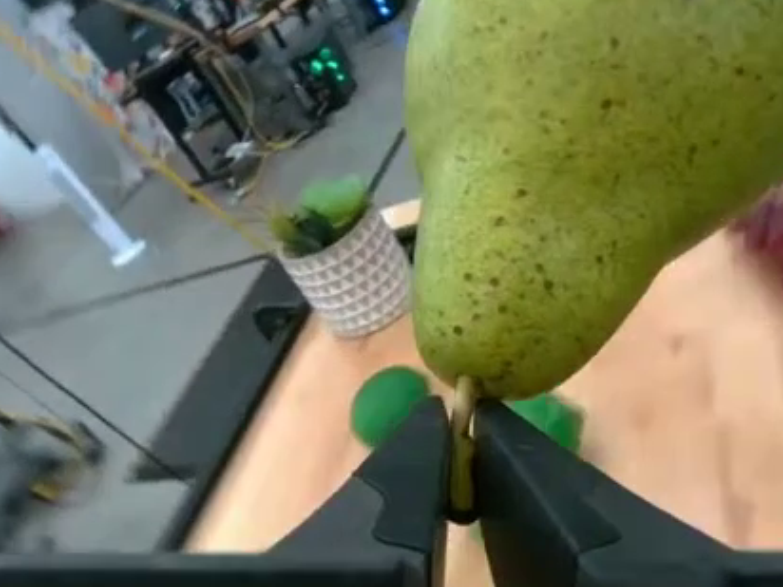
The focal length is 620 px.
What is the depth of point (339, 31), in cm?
567.1
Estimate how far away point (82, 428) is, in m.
2.823
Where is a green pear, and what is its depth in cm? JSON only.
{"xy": [614, 90], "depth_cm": 9.3}
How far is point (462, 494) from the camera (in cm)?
9.9
